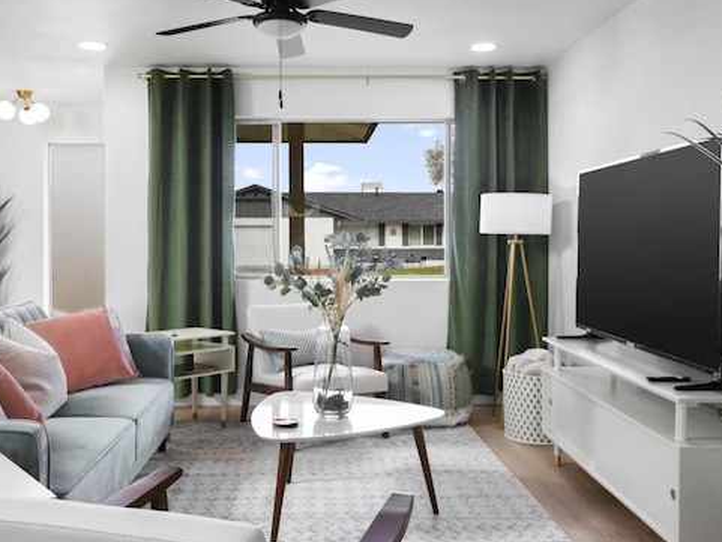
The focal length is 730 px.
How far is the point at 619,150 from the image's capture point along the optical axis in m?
4.26

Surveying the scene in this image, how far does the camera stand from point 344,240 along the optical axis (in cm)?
334

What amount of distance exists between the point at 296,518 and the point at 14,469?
1515mm

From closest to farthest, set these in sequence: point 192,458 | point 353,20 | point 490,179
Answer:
point 353,20
point 192,458
point 490,179

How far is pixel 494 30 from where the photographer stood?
455 centimetres

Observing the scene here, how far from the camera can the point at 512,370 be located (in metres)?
4.71

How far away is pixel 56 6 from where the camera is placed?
3986 mm

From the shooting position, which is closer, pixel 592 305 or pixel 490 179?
pixel 592 305

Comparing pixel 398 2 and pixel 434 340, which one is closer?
pixel 398 2

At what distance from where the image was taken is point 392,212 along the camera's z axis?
5.70 meters

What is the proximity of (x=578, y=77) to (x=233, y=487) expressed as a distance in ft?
11.1

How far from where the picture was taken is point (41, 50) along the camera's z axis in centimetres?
484

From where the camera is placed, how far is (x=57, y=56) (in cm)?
500

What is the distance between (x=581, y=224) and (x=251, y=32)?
2310mm

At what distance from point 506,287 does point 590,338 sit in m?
1.25

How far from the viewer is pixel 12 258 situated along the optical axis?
6540 millimetres

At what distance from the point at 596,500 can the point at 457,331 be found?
2116 millimetres

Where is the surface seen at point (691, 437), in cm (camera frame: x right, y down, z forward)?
(122, 62, 272)

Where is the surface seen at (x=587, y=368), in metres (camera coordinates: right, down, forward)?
(1.29, 0.56, 4.17)

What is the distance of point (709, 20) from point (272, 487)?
9.79ft

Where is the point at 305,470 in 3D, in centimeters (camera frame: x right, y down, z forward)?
(-30, 109, 394)

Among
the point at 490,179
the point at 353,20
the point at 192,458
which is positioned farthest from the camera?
the point at 490,179
